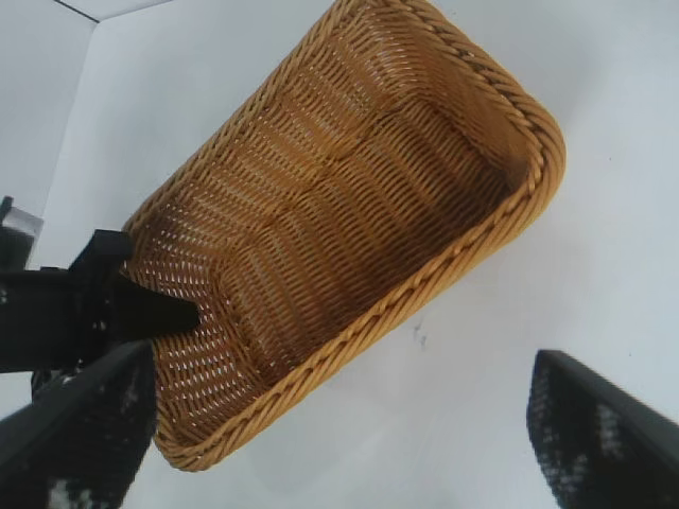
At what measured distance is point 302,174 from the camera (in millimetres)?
429

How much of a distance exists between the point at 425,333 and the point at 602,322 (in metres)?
0.105

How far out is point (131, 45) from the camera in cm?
67.4

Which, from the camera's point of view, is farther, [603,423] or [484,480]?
[484,480]

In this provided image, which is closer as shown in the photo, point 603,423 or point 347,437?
point 603,423

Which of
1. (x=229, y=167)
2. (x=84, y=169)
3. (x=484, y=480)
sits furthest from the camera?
(x=84, y=169)

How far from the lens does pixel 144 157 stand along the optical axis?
1.952 feet

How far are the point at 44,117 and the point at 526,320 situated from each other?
655 mm

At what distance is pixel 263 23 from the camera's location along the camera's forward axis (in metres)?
0.528

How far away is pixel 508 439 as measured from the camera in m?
0.309

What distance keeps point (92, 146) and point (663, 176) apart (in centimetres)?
60.9

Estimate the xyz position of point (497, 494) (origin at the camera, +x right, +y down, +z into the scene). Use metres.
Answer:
(0.086, 0.140, 0.305)

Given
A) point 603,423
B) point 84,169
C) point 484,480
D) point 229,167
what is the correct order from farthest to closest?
point 84,169 > point 229,167 > point 484,480 > point 603,423

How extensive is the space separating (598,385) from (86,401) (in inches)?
3.55

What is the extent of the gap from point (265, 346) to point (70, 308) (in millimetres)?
151

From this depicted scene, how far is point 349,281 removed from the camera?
15.46 inches

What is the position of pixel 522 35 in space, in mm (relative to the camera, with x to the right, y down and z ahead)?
(119, -137, 363)

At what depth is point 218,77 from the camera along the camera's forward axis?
1.808ft

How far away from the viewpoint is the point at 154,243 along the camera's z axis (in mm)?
398

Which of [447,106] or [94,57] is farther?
[94,57]

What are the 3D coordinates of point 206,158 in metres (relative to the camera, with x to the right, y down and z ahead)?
(-0.096, -0.059, 0.383)

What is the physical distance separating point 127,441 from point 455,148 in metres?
0.303

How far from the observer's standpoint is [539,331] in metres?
0.313
